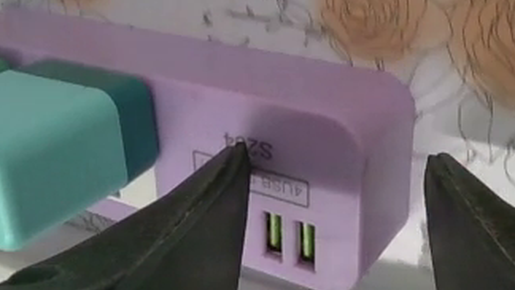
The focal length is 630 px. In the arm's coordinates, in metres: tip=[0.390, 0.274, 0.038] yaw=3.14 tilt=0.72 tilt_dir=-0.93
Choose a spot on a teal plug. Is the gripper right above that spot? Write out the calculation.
Teal plug: pixel (8, 158)
Spot straight below the gripper: (336, 164)
Offset right in the picture ≈ -0.049 m
Offset up in the picture ≈ 0.011 m
Picture right, in the arm's axes = (cos(yaw), sin(yaw)) = (cos(3.14), sin(3.14)) = (-1.000, 0.002)
Picture up, in the arm's axes = (-sin(yaw), cos(yaw)) = (-0.002, -1.000)
Move = offset right × picture right + offset up × picture up = -0.049 × (-1.000, 0.002) + 0.011 × (-0.002, -1.000) = (0.049, -0.011) m
New position = tip + move = (0.390, 0.274) + (0.049, -0.011) = (0.439, 0.263) m
Distance to move = √(0.049² + (-0.011)²) = 0.050 m
Lined up (within 0.02 m)? 0.050 ≥ 0.02, so no
